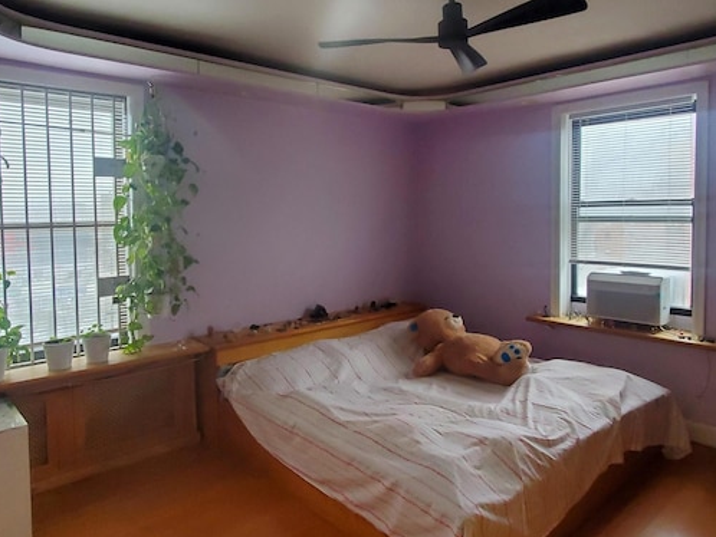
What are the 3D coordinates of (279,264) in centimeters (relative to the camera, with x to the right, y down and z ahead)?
(-59, -3, 397)

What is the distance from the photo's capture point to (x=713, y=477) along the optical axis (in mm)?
3027

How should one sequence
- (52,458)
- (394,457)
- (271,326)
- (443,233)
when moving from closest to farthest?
(394,457)
(52,458)
(271,326)
(443,233)

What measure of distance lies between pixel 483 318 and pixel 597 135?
170cm

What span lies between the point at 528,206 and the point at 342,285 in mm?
1616

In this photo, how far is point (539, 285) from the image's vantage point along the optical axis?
4.12 meters

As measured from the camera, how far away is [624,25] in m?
2.84

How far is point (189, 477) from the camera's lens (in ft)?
10.1

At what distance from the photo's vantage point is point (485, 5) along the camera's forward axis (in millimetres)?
2579

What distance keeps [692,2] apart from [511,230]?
6.71ft

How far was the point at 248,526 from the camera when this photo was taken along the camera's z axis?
2604mm

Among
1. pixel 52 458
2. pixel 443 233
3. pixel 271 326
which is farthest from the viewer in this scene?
pixel 443 233

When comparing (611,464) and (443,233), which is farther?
(443,233)

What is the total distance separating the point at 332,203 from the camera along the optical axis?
14.1ft

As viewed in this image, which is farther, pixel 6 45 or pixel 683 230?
pixel 683 230

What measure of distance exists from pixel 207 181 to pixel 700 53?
3.06m

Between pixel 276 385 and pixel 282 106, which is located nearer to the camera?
pixel 276 385

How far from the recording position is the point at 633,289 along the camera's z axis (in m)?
3.51

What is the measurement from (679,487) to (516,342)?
1.12 meters

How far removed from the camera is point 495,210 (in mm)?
4353

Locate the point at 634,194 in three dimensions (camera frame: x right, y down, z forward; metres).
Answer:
(1.92, -0.52, 3.64)

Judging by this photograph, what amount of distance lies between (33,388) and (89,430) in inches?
17.9

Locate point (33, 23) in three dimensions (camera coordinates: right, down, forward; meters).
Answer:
(-1.55, -1.18, 2.49)
